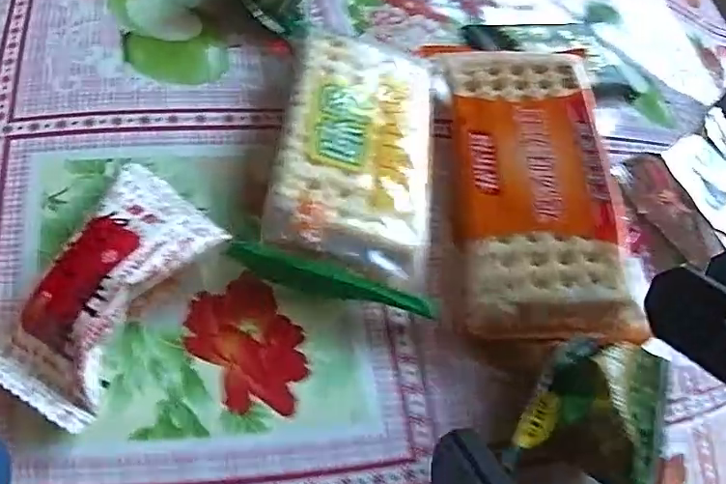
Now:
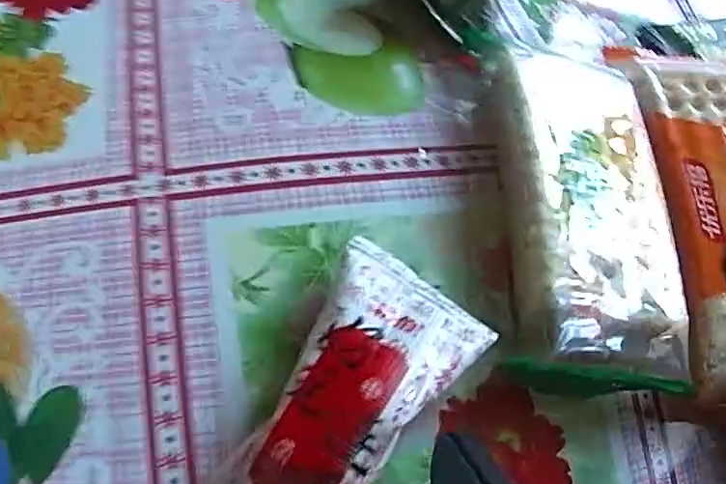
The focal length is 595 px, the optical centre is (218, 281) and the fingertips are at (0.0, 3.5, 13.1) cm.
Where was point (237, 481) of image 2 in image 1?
[15, 327]
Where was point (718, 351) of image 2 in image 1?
[482, 283]
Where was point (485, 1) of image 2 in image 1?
out of view
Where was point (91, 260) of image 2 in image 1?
out of view
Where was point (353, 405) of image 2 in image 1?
[95, 268]
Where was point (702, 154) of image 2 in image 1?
[490, 125]
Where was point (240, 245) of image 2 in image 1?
[53, 172]
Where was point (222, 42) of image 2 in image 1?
[74, 29]
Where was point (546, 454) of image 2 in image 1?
[285, 347]
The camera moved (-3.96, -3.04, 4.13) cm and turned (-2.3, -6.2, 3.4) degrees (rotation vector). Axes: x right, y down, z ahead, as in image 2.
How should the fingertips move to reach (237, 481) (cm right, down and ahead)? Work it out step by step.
In image 1: (15, 327)
Lens distortion: small
Corrected for the turn = (15, 327) rotated by (2.3, 6.2, -3.4) degrees = (87, 312)
Parallax in y = 312 - 481 = -169 px
Pixels from centre = 312 - 281 = 31 px
Depth = (focal length × move down - pixels from centre × move ahead) / parallax = (595 × (-3.04) - 31 × 4.13) / (-169) = (-1808.8 - 128.03) / (-169) = -1936.83 / (-169) = 11.5 cm
Right of the camera = (x - centre x) × depth / focal length = (237 - 218) × 11.5 / 595 = 0.4 cm
Down from the camera = (y - centre y) × depth / focal length = (481 - 281) × 11.5 / 595 = 3.9 cm
Offset = (right, down, depth) - fingertips = (0.4, 3.9, 11.5) - (0.0, 3.5, 13.1) = (0.4, 0.4, -1.6) cm
Would closing now pinch that exact spot? yes
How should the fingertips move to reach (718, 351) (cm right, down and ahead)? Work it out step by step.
In image 1: (482, 283)
Lens distortion: too large to triangulate
Depth ≈ 11.2 cm
Right of the camera ≈ 12.9 cm
Down from the camera ≈ 1.8 cm
Offset = (right, down, depth) - fingertips = (12.9, 1.8, 11.2) - (0.0, 3.5, 13.1) = (12.9, -1.7, -1.9) cm
Would closing now pinch that exact spot? no
